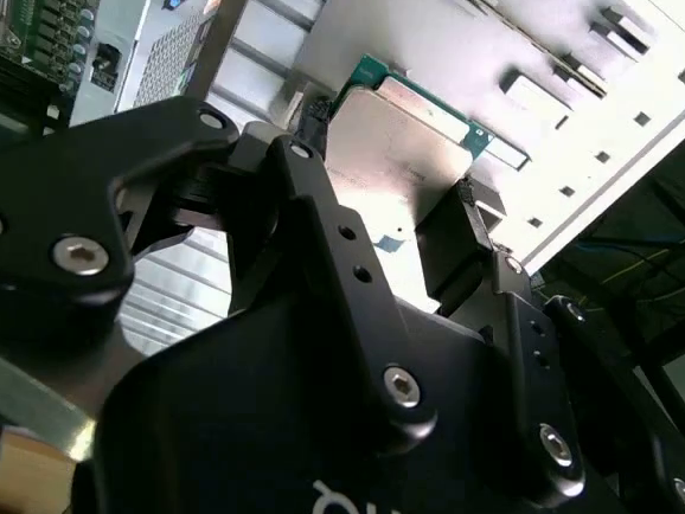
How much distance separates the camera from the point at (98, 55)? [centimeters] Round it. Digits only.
19
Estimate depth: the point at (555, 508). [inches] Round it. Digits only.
3
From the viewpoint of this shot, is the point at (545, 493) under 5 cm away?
No.
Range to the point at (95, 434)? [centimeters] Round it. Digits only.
6
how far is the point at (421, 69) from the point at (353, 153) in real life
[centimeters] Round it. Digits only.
23
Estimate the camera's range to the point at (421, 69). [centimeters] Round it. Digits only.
34
